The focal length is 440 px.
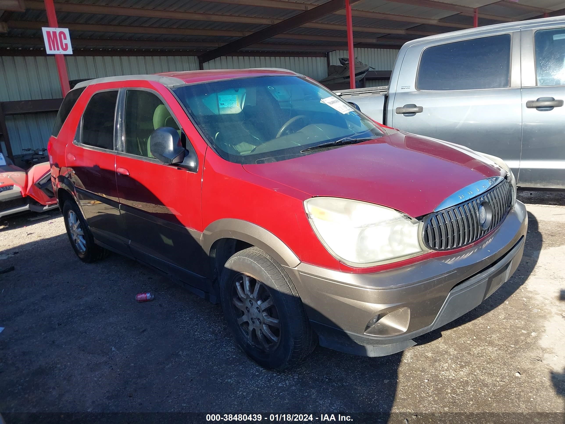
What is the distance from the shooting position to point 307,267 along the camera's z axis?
7.25ft

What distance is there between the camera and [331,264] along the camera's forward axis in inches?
83.9

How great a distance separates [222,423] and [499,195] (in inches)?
80.7

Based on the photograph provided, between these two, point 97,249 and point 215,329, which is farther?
point 97,249

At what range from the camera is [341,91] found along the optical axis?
6.35 meters

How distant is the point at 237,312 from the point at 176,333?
697 millimetres

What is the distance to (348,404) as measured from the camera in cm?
233

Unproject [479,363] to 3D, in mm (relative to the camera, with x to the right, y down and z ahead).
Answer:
(1132, 866, 2535)

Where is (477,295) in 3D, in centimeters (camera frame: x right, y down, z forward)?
(104, 45, 237)

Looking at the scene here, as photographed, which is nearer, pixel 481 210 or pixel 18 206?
pixel 481 210

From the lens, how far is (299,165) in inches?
101

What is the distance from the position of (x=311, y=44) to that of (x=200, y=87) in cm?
1815

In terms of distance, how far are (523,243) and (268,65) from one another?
58.8 feet

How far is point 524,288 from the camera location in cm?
330

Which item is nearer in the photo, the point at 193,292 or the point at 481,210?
the point at 481,210

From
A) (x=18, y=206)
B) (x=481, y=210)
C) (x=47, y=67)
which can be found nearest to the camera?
(x=481, y=210)

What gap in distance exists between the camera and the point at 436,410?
2.21 m

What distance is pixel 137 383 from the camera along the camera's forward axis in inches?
106

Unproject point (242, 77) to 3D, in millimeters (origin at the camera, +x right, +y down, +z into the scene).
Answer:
(-303, -1019, 3348)

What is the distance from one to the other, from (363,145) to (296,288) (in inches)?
45.7

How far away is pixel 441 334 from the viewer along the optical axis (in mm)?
2850

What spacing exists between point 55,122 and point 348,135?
3.39m

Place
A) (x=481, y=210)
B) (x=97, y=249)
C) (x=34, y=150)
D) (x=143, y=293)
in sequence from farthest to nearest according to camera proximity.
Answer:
(x=34, y=150) > (x=97, y=249) > (x=143, y=293) > (x=481, y=210)
